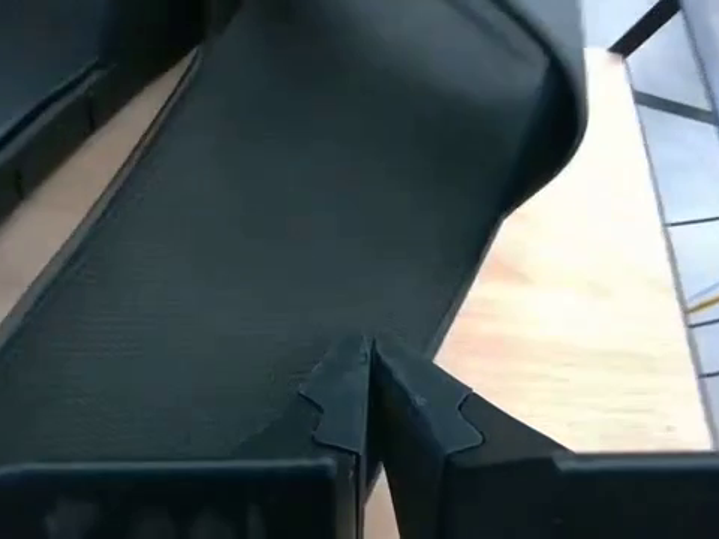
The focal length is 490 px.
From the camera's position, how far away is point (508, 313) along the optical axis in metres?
0.16

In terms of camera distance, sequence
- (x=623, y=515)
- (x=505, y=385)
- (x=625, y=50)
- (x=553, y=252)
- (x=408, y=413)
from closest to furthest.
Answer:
(x=623, y=515), (x=408, y=413), (x=505, y=385), (x=553, y=252), (x=625, y=50)

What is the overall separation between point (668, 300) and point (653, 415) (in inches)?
1.78

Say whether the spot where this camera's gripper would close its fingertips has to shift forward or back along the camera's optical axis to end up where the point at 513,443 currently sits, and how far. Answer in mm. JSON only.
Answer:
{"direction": "back", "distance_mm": 49}

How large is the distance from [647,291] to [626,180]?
47mm

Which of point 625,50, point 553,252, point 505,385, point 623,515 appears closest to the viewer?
point 623,515

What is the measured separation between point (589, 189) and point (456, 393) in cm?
14.7

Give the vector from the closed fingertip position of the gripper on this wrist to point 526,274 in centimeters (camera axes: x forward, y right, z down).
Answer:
(5.8, 5.1, -1.7)

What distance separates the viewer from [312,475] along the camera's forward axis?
0.113 feet

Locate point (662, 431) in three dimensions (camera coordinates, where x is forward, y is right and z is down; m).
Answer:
(0.163, 0.098, 0.053)

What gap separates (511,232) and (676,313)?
70mm

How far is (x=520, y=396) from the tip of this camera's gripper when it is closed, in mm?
63

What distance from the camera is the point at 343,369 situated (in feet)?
0.28

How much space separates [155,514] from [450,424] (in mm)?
41

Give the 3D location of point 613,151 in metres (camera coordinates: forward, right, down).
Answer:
(0.205, 0.104, -0.048)

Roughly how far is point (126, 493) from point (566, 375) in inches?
5.94

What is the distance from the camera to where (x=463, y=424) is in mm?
66

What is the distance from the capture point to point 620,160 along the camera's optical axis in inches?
8.03

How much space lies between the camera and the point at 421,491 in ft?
0.23

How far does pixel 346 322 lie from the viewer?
0.12 meters

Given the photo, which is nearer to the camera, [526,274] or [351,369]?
[351,369]

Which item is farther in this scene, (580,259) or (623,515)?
(580,259)

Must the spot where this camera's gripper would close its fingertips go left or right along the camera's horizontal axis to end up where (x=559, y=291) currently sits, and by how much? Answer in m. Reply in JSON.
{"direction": "right", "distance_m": 0.063}

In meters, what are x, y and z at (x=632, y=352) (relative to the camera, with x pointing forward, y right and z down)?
(0.171, 0.093, 0.028)

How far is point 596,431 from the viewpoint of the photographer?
155 millimetres

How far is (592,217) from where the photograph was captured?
0.614ft

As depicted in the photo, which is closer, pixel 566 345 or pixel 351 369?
pixel 351 369
